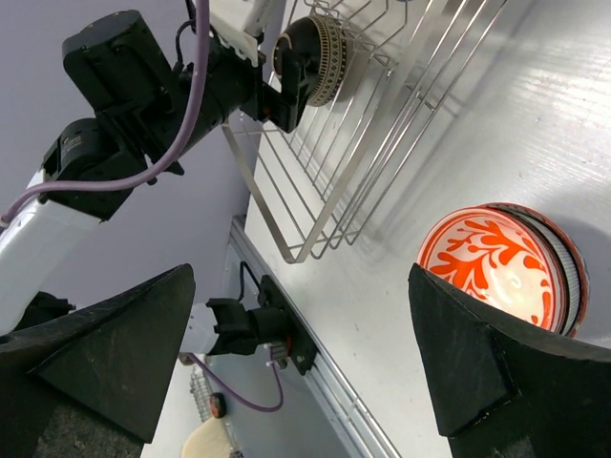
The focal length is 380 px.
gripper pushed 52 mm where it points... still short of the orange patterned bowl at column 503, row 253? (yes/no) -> Yes.
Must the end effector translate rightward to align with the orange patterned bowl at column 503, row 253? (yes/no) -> Yes.
